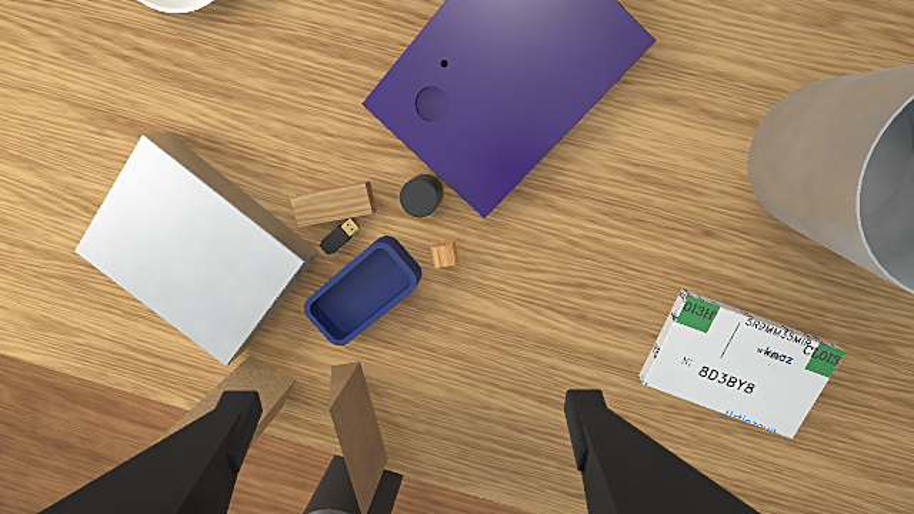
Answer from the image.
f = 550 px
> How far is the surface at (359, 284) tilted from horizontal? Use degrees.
0
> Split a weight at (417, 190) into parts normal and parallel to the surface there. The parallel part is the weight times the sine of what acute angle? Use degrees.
0
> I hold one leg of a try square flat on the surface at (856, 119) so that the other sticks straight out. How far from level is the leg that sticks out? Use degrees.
1
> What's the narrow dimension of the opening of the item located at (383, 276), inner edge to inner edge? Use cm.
4.3
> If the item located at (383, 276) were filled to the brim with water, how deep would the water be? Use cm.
1.9
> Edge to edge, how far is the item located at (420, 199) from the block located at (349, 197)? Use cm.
3.0
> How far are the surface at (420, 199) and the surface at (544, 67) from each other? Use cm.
13.9
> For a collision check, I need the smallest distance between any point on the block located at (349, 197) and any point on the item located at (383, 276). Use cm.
2.4
